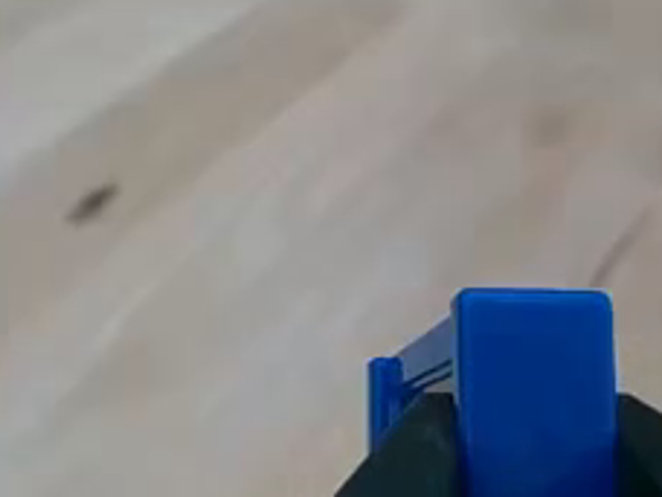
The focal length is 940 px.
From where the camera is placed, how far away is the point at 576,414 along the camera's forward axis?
0.088 metres

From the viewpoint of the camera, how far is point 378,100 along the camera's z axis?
1.303ft

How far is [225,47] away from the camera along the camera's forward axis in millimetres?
401

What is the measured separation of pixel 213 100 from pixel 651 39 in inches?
8.86

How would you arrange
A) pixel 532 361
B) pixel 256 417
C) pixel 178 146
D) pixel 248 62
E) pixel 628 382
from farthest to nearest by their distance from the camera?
pixel 248 62 > pixel 178 146 > pixel 628 382 > pixel 256 417 > pixel 532 361

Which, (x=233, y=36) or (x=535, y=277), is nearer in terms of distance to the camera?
(x=535, y=277)

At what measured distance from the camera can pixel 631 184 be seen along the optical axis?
0.394 meters

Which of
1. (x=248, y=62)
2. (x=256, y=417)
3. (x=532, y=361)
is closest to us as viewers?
(x=532, y=361)

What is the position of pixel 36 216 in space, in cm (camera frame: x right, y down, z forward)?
(-10.0, -1.1, 33.5)

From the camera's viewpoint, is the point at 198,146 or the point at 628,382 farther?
the point at 198,146

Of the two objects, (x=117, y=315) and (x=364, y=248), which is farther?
(x=364, y=248)

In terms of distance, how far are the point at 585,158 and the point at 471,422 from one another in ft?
1.083

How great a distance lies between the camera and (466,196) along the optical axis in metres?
0.374

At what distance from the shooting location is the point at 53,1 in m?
0.400

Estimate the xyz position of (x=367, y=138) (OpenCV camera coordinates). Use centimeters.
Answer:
(1.6, -4.5, 38.4)

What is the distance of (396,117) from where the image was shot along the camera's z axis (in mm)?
393

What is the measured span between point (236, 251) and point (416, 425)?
250 mm

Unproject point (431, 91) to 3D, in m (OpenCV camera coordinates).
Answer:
(0.044, -0.068, 0.406)

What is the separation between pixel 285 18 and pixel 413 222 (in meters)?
0.119

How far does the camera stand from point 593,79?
0.432m

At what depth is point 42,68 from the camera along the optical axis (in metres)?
0.377

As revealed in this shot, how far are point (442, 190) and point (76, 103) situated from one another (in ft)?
0.472

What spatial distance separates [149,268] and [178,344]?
0.104ft
